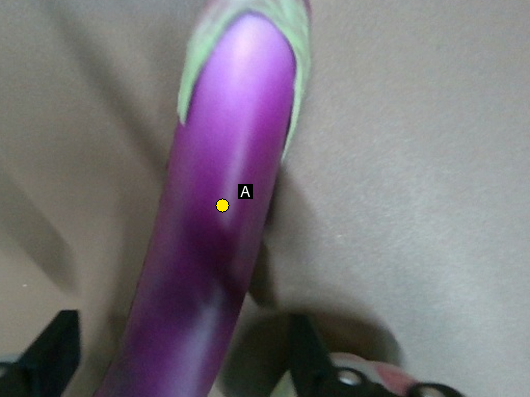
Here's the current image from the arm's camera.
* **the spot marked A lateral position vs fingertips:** 0.6 inches right
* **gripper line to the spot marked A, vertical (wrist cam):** 2.4 inches up
